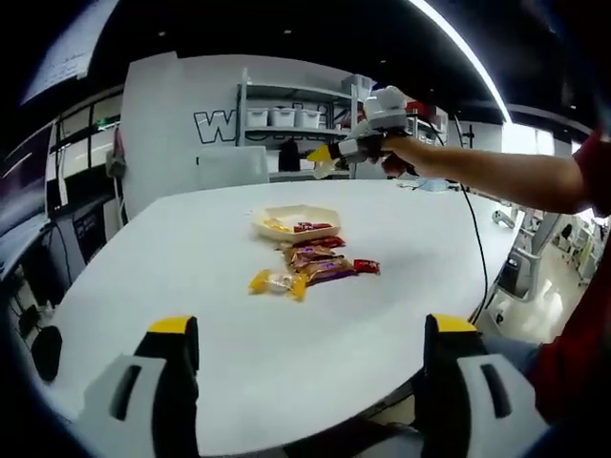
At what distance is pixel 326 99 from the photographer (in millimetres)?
2529

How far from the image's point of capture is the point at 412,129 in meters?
3.08

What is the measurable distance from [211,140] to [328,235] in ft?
8.46

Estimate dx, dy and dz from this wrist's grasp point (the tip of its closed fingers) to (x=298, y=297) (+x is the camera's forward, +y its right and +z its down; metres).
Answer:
(0.130, -0.012, 0.038)

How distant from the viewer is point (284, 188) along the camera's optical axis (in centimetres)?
103.1

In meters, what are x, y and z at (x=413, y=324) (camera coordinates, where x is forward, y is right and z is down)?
(0.201, 0.127, 0.116)

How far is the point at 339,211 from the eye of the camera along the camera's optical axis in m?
0.65

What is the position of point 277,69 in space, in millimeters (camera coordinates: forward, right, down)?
(2237, -467, -2356)

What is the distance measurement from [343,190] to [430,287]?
0.81 meters

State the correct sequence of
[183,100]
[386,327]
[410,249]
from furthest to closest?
1. [183,100]
2. [410,249]
3. [386,327]

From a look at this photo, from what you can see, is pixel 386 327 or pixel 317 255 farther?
pixel 317 255

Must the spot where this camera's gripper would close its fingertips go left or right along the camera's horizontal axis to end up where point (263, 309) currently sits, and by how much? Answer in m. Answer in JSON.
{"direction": "left", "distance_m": 0.055}

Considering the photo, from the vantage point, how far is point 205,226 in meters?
0.50

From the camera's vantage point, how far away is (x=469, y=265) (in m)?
0.31

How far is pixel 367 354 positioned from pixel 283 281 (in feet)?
0.48

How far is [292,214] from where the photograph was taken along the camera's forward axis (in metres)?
0.56

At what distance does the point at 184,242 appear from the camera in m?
0.40

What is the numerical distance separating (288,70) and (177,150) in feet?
6.47

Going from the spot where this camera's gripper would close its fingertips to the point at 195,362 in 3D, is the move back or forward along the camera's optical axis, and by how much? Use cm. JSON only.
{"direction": "back", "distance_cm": 5.4}

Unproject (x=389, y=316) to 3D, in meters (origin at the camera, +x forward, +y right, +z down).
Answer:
(0.219, 0.099, 0.108)

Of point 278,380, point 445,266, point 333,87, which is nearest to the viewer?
point 278,380

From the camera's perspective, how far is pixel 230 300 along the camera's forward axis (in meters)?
0.24

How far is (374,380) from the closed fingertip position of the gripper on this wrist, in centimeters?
10.9

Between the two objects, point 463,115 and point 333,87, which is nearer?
point 333,87

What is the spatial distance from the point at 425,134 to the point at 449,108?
129.2 centimetres

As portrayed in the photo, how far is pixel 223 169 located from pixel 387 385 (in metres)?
1.26

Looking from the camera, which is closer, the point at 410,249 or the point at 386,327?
the point at 386,327
